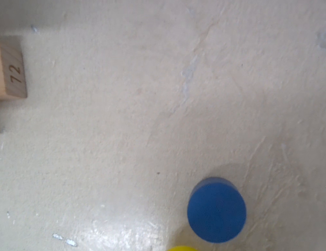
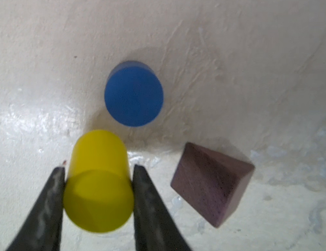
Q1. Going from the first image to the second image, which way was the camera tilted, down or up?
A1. Down

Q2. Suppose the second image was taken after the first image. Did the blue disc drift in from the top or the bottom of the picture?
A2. The bottom

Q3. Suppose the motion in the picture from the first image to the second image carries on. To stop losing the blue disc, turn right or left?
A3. Left

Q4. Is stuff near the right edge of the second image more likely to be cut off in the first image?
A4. Yes

